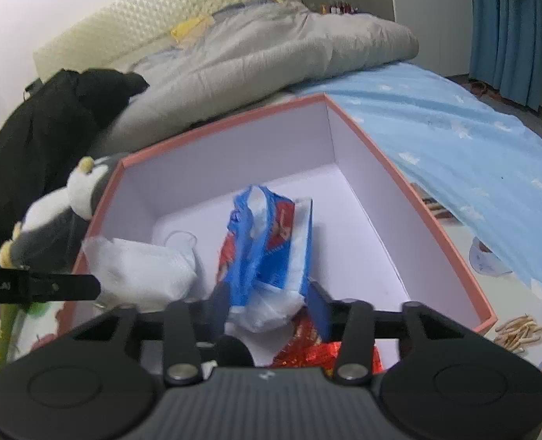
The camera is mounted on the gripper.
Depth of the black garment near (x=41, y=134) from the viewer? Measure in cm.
46.5
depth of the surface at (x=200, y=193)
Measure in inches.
17.1
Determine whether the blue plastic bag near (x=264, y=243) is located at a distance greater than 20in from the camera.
No.
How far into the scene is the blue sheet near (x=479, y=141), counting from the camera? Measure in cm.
38.7
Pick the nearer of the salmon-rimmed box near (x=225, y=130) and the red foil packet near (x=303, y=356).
red foil packet
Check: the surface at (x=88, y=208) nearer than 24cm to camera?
No.
